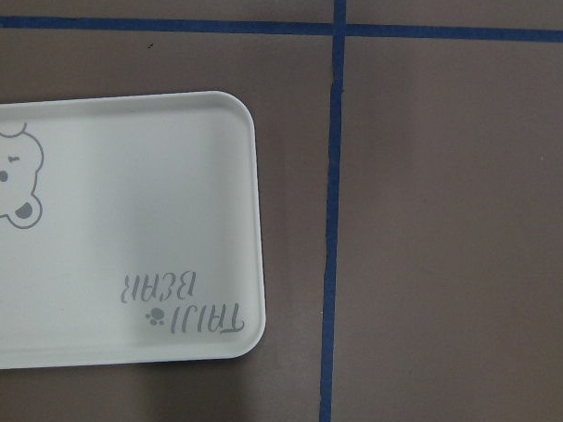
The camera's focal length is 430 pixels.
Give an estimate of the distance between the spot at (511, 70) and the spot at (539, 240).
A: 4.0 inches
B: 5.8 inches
B: 5.8 inches

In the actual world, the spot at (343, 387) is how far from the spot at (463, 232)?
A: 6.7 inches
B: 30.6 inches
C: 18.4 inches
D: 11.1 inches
A: 6.7 inches

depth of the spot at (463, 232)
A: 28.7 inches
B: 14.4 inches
B: 14.4 inches

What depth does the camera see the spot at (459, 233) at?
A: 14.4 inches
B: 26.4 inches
A: 14.4 inches

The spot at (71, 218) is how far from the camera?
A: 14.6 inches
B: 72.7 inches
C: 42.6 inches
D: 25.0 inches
A: 14.6 inches

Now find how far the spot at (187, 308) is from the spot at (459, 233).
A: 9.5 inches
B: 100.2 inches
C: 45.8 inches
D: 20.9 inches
A: 9.5 inches

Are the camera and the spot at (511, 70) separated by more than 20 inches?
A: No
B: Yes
A: No

